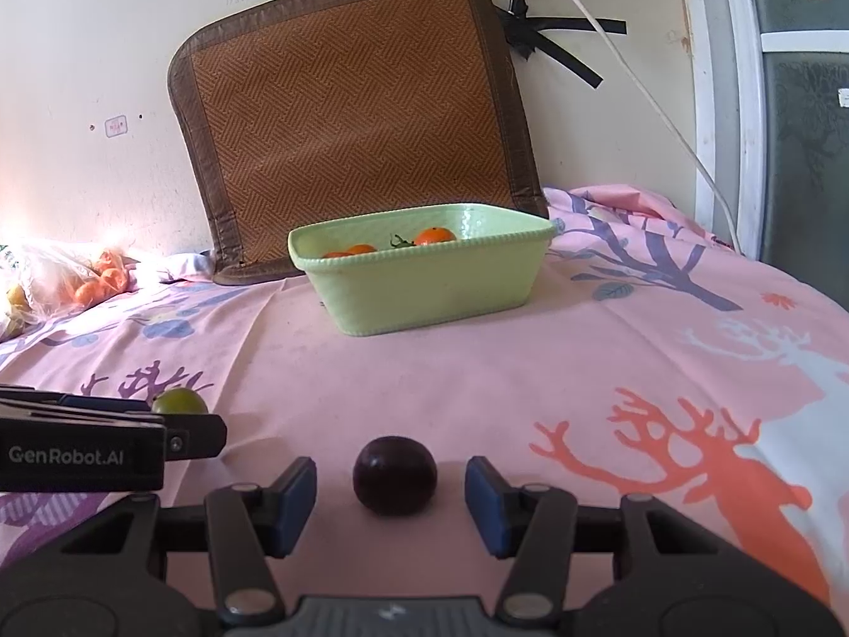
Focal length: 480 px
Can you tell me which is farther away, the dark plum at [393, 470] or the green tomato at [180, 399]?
The green tomato

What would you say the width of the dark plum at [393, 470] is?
1.0 inches

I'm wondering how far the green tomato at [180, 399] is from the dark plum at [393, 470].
3.7 inches

